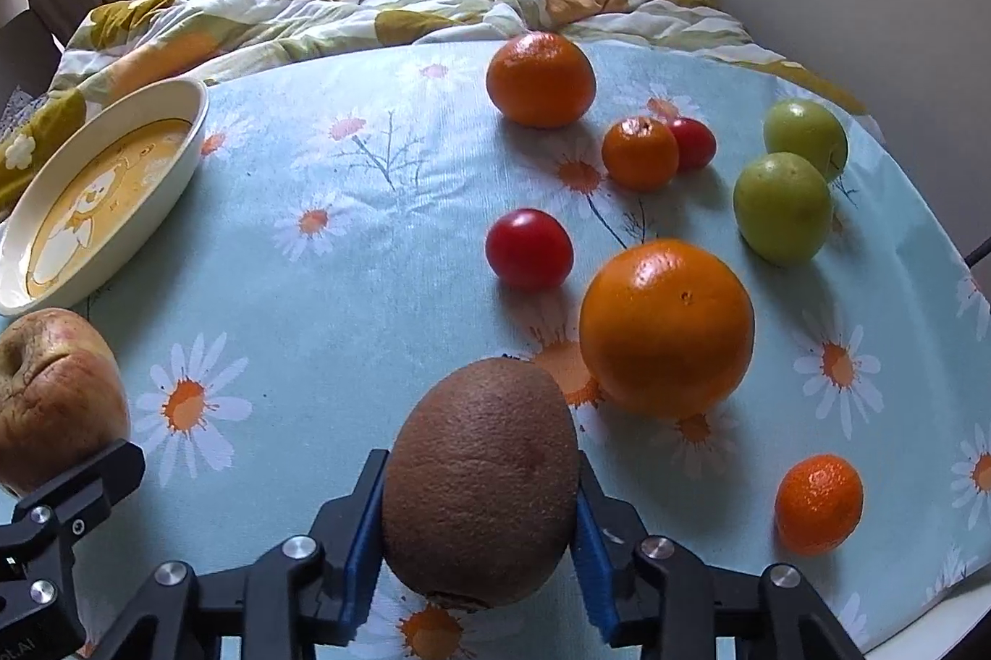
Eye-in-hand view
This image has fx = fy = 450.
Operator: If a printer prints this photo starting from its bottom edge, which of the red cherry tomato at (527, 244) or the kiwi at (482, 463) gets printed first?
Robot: The kiwi.
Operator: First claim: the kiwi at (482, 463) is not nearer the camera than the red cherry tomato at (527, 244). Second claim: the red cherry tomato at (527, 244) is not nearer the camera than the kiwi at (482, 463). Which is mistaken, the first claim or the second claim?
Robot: The first claim.
